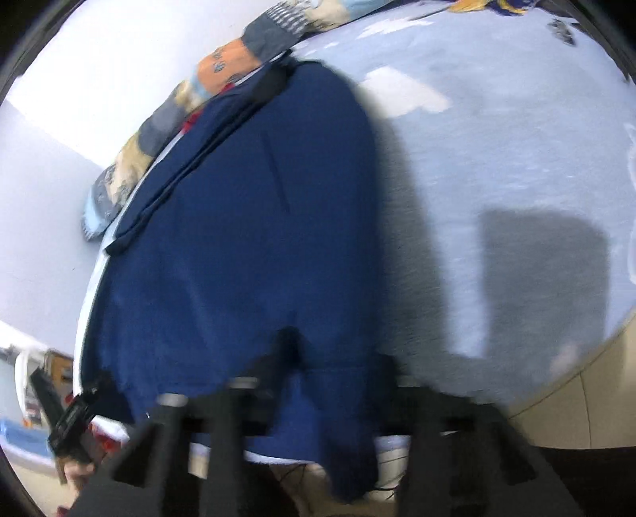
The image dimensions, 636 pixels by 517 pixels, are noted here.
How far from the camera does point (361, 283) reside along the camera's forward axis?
0.114 metres

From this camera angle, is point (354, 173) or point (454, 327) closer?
point (454, 327)

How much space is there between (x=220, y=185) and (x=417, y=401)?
0.722 ft

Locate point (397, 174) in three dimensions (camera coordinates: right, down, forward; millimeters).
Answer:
(41, -52, 120)

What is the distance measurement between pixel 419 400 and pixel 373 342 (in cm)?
4.0

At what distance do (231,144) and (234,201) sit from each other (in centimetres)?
9.8

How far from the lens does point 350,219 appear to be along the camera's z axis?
0.127 meters

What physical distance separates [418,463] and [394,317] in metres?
0.066

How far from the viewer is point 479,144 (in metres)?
0.100

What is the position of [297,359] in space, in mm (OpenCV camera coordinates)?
(-12, 41, 110)

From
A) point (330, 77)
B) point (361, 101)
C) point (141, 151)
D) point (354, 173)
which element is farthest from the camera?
point (141, 151)

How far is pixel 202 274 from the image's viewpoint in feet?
0.567

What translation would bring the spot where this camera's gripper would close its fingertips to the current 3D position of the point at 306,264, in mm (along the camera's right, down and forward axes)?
(-10, -40, 1)

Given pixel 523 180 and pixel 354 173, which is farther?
pixel 354 173

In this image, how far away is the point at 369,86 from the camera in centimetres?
16.5

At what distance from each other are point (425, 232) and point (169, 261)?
0.747ft

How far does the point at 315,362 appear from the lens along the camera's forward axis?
0.106 meters

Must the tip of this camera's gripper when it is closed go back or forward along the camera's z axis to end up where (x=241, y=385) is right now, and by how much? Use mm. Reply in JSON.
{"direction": "back", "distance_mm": 57}

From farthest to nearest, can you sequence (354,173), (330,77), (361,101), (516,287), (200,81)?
(200,81)
(330,77)
(361,101)
(354,173)
(516,287)

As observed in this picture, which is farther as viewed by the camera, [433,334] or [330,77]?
[330,77]

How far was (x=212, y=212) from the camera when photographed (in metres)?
0.192

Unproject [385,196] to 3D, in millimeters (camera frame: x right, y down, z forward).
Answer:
(33, -40, 121)

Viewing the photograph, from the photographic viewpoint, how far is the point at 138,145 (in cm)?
55.8

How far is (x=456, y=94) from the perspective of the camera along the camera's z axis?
0.117 meters

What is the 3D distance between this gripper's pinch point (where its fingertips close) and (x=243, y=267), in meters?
0.069

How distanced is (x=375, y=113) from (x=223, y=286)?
162 millimetres

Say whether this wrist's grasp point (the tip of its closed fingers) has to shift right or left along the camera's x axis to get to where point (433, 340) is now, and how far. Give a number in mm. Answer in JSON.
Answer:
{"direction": "right", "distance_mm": 45}
